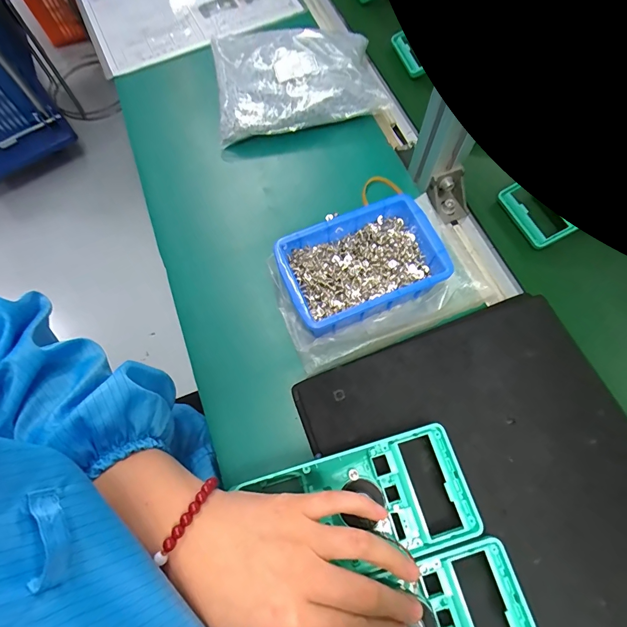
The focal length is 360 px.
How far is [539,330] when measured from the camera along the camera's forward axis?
13.01 inches

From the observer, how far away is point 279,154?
1.473ft

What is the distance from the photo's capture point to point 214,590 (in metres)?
0.220

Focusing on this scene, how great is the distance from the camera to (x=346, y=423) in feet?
1.014

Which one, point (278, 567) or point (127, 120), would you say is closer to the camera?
point (278, 567)

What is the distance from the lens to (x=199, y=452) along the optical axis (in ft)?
1.234

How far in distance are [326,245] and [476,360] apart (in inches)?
7.00

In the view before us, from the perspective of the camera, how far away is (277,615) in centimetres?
20.8

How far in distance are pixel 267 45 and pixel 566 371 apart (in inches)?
19.63

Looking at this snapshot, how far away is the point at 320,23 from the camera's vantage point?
54.3cm

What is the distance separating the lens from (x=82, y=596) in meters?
0.169

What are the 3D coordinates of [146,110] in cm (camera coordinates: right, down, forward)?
(-23.3, -28.5, 51.0)

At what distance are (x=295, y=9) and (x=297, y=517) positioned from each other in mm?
682

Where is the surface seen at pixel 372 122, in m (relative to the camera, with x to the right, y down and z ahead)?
(0.074, -0.240, 0.458)

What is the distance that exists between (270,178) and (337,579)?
0.388 meters

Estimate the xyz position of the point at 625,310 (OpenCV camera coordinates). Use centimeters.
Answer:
(32.7, -0.3, 38.2)

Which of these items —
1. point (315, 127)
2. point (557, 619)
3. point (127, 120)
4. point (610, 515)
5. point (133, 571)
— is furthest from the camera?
point (127, 120)

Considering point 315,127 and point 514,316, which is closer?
point 514,316

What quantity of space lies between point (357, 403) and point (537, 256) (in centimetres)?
26.5

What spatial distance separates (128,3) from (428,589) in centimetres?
87.0

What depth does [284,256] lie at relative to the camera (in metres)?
0.351

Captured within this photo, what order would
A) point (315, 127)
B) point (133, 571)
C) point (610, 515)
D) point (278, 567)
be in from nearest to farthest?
point (133, 571), point (278, 567), point (610, 515), point (315, 127)
